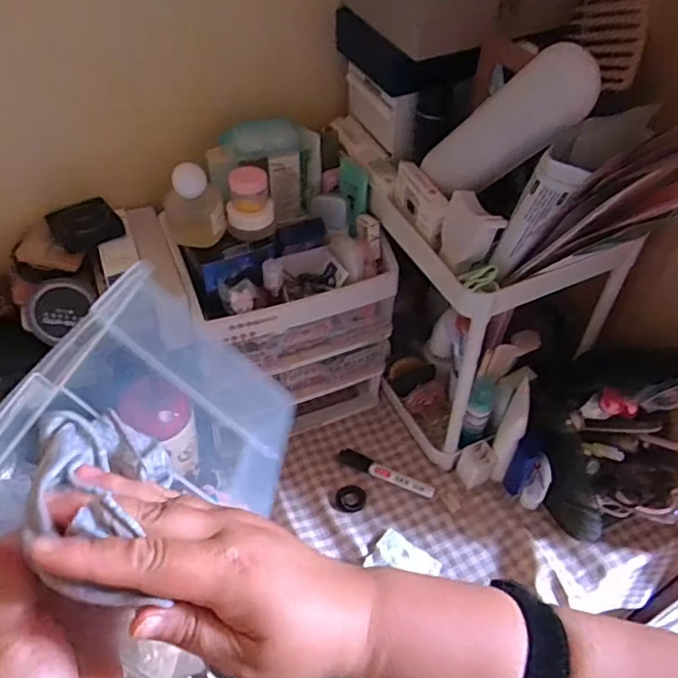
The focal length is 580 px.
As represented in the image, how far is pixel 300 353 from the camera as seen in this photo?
2.172 feet

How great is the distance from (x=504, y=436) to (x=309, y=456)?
24.2cm

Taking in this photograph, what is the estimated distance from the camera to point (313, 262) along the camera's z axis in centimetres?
65.3

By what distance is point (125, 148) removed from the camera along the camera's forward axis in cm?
69.7

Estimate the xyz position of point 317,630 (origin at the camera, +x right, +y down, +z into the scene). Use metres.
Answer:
(-0.009, 0.128, 0.253)

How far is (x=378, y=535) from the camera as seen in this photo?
691 millimetres

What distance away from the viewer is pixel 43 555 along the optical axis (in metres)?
0.22

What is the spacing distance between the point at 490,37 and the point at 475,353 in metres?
0.30

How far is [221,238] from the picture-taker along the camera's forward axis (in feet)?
1.93

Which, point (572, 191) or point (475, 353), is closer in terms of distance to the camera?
point (572, 191)

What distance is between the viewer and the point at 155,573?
23.2 centimetres

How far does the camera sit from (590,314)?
656 mm

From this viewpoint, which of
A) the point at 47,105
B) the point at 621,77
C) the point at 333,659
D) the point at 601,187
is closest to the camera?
the point at 333,659

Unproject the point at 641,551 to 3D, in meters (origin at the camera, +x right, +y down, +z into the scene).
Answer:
(0.356, 0.250, 0.681)

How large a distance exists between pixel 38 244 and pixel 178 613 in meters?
0.49

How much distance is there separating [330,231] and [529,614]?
43.4cm

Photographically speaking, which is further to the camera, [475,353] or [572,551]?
[572,551]

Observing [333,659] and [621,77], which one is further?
[621,77]

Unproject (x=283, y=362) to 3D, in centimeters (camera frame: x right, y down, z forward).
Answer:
(-6.4, 2.7, 66.1)

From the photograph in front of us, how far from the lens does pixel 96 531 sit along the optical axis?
238 millimetres

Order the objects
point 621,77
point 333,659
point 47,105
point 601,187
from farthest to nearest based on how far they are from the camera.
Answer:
1. point 47,105
2. point 621,77
3. point 601,187
4. point 333,659

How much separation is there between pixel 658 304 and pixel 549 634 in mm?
425

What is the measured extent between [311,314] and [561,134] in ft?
0.99
